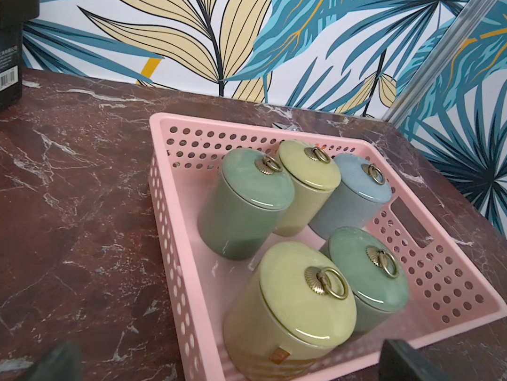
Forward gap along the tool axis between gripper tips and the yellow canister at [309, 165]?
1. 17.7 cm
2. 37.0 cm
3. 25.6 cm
3
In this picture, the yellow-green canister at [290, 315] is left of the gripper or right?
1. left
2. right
2
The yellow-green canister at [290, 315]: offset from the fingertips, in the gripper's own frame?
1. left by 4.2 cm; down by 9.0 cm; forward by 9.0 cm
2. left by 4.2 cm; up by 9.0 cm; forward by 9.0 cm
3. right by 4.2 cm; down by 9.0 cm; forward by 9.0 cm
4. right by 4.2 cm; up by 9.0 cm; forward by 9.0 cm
3
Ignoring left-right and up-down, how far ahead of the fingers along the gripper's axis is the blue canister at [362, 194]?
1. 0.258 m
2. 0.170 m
1
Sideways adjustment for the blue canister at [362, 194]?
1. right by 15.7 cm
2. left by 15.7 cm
1
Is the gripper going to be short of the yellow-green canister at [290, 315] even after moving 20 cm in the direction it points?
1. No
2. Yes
1
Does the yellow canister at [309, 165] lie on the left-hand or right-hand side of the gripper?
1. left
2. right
2
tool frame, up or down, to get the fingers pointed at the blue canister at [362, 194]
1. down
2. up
1
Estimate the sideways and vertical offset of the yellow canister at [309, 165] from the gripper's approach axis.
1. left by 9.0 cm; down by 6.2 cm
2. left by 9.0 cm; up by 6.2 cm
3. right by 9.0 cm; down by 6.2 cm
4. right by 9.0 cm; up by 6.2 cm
3
